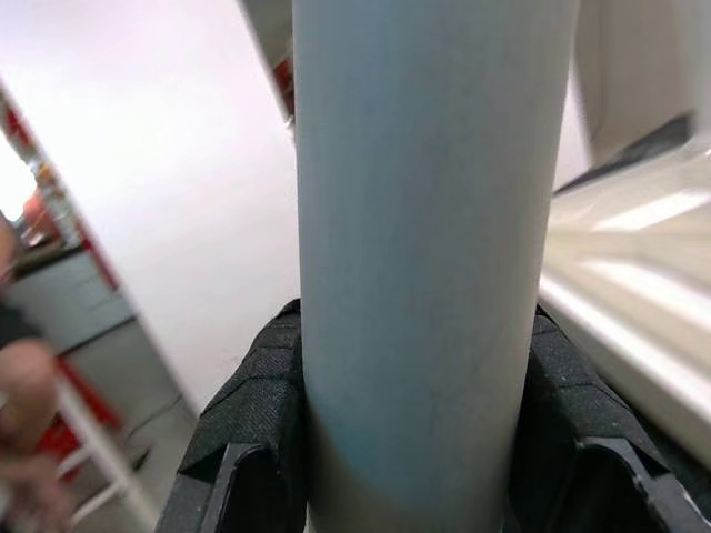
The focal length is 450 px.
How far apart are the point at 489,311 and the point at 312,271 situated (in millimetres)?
24

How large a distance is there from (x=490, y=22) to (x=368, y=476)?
6.2 cm

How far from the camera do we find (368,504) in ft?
0.217

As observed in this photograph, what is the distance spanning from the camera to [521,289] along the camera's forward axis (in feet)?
0.198

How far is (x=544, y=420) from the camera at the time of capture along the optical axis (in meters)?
0.064

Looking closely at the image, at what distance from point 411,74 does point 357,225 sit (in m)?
0.019

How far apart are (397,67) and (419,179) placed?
1.3 cm

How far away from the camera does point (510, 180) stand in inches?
2.19

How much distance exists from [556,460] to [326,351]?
3.5cm

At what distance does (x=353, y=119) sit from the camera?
0.181ft

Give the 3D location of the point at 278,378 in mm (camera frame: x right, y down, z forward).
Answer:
(-12, 17, 67)

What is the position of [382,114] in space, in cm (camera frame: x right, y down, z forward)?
(0.3, -1.8, 5.4)

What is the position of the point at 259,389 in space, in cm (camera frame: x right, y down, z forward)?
(-1.4, 1.9, 6.6)

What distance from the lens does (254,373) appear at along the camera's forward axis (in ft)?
0.225

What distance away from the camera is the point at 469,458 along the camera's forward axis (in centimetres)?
6.4

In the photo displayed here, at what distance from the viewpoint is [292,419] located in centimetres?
6.5

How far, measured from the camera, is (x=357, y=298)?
0.059m

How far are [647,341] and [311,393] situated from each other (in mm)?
257
